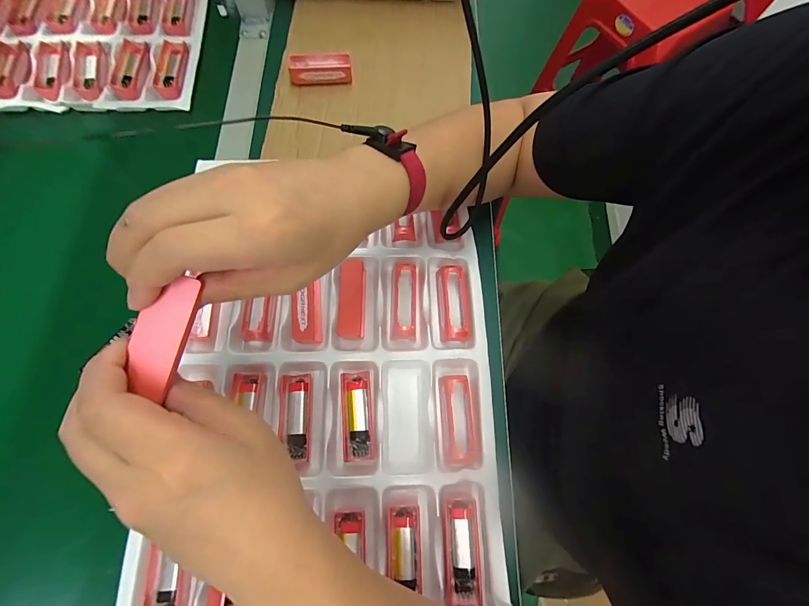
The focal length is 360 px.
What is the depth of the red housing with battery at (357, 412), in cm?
34.1
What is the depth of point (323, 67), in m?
0.455
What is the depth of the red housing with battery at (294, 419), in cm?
33.7
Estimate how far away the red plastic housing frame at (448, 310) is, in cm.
37.8
